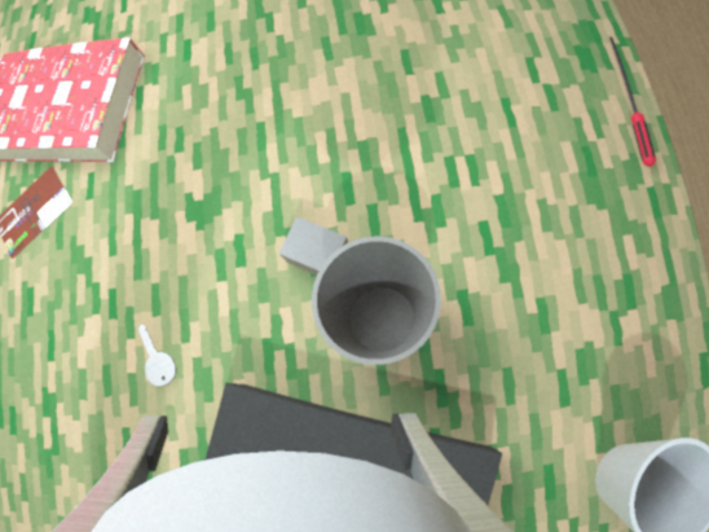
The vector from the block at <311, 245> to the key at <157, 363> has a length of 16cm.
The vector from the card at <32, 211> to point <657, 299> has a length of 56cm.
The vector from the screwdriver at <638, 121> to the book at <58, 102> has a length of 52cm.
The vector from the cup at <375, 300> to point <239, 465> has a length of 32cm.
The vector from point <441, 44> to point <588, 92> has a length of 13cm.
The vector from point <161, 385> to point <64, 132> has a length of 25cm.
